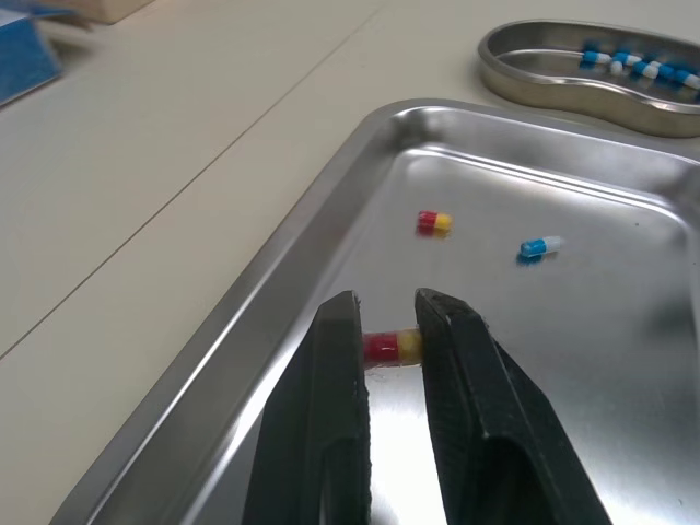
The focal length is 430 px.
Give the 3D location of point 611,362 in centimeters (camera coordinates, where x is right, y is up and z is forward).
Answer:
(10.7, -4.1, 17.8)

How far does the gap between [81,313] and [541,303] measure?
0.700 ft

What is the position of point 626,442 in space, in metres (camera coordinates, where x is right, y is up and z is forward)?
(0.100, -0.065, 0.157)

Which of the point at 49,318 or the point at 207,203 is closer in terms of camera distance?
the point at 49,318

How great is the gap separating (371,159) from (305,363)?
19.6 centimetres

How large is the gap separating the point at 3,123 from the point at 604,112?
0.429m

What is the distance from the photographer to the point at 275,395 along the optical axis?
0.232 ft

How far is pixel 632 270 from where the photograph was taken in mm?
209

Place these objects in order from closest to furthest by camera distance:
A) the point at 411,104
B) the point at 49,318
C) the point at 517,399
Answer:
1. the point at 517,399
2. the point at 49,318
3. the point at 411,104

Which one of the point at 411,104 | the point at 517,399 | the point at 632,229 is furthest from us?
the point at 411,104

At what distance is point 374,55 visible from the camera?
1.200 ft

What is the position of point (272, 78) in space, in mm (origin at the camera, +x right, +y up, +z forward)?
(-65, 150, 345)

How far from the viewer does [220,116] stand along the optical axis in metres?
0.309

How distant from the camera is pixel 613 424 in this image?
0.528 ft

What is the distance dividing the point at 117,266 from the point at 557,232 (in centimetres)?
22.9

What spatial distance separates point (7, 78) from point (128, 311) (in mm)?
252

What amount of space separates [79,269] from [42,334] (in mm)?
38

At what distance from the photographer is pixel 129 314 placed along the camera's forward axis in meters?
0.196

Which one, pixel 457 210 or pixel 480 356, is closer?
pixel 480 356

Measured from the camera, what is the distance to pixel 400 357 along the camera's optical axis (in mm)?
90

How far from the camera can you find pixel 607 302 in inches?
7.78

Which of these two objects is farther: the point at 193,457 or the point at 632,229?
the point at 632,229

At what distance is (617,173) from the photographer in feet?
0.794
